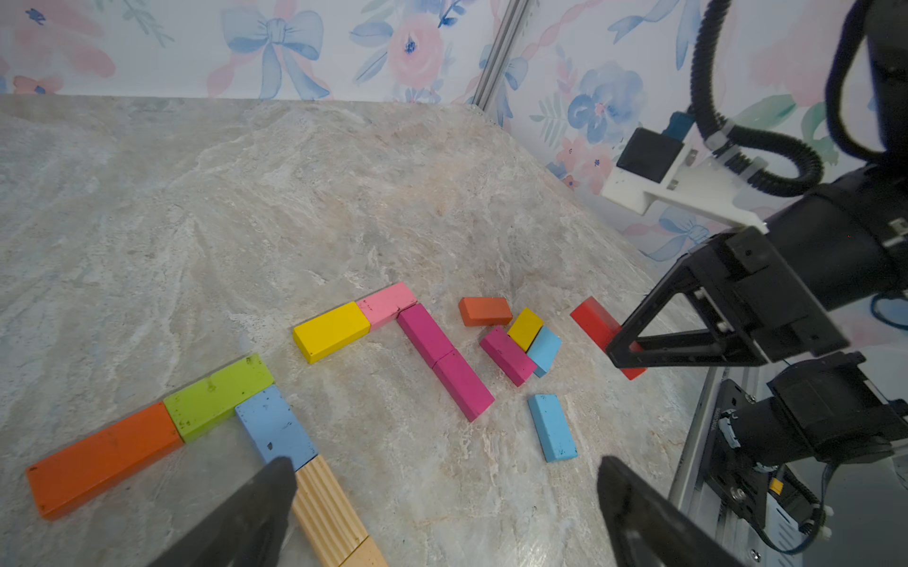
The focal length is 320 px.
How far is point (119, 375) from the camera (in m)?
0.22
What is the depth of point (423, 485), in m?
0.24
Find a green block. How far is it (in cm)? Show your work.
Pixel: (200, 406)
Edges: (210, 375), (231, 414)
Span in pixels = √((231 − 210)² + (414 − 375)²) = 44 px
Physical span ≈ 3.0 cm
Depth = focal length × physical span ÷ span in pixels = 320 × 3.0 ÷ 44 = 21.8 cm
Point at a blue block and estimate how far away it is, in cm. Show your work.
Pixel: (279, 435)
Edges: (253, 395), (299, 468)
Span in pixels = √((299 − 253)² + (468 − 395)²) = 86 px
Physical span ≈ 5.8 cm
Depth = focal length × physical span ÷ span in pixels = 320 × 5.8 ÷ 86 = 21.6 cm
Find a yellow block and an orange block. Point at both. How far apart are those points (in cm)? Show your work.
Yellow block: at (323, 335), depth ≈ 27.0 cm
Orange block: at (90, 467), depth ≈ 17.6 cm
Gap in the image plane ≈ 10.9 cm
Depth gap = 27.0 − 17.6 = 9.4 cm
Distance = √(gap in the image plane² + depth gap²) = √(10.9² + 9.4²) = 14.4 cm
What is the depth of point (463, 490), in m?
0.25
